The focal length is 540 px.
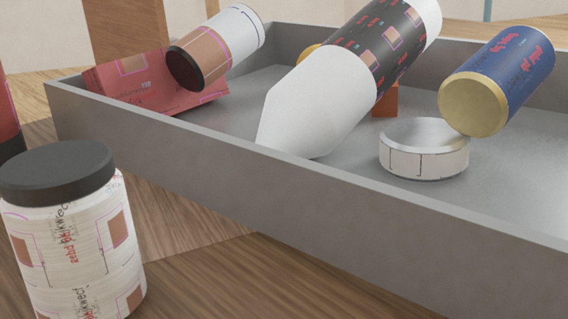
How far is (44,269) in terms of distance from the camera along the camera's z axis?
1.050 ft

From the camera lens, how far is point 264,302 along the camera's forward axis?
0.367 m

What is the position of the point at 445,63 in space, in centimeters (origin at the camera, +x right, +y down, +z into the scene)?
(21.2, -12.6, 70.1)

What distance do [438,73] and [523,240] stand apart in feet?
1.525

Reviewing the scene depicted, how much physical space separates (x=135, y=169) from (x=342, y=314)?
297 mm

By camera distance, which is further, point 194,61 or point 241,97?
point 241,97

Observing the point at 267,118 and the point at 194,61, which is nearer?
the point at 267,118

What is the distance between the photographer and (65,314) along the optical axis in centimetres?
33.4

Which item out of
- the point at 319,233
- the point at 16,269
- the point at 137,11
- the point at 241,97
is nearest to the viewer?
the point at 319,233

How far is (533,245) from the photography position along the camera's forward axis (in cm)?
28.1

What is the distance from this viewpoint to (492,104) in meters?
0.461

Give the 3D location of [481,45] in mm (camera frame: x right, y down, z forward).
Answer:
(244, -141, 660)

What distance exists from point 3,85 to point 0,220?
156 mm

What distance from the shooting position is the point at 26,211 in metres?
0.307

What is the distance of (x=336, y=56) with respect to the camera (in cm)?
53.9

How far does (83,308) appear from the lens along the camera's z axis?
1.095 ft

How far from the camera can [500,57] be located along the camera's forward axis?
479 mm

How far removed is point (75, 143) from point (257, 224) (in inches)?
6.32

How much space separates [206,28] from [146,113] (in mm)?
190

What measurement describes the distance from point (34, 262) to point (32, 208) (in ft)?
0.117

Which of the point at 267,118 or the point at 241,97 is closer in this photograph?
the point at 267,118

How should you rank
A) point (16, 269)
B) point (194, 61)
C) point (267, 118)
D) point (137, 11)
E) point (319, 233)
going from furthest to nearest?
point (137, 11) → point (194, 61) → point (267, 118) → point (16, 269) → point (319, 233)

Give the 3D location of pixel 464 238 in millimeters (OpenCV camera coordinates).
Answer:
(104, 46, 309)
